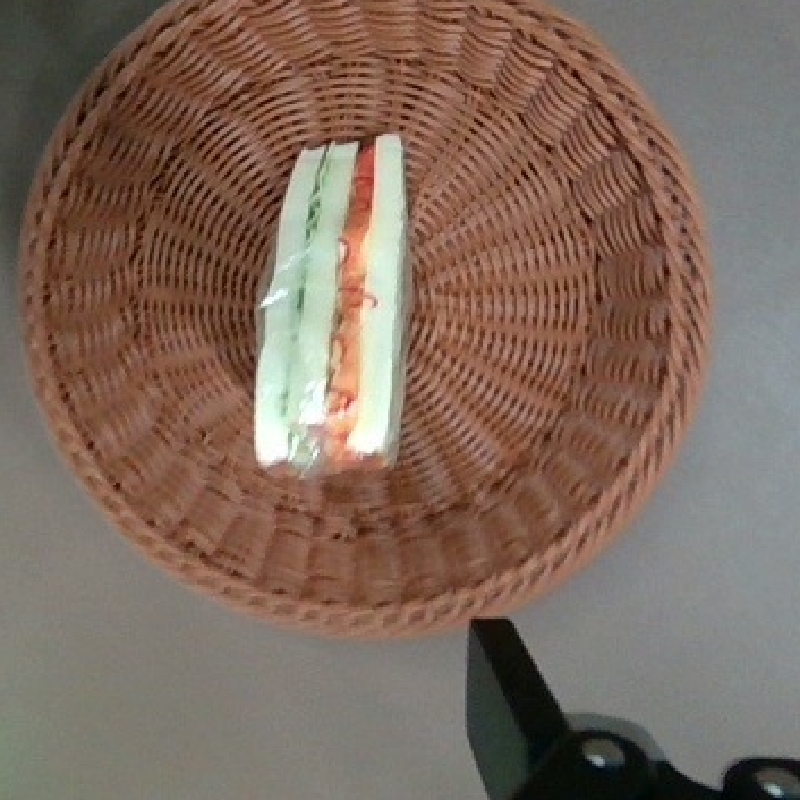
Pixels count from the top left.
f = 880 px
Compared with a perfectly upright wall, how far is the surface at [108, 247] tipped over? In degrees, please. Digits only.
32

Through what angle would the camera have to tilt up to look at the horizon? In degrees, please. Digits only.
74

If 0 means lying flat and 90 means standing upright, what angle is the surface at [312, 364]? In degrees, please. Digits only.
45

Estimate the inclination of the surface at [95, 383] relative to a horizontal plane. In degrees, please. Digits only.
58

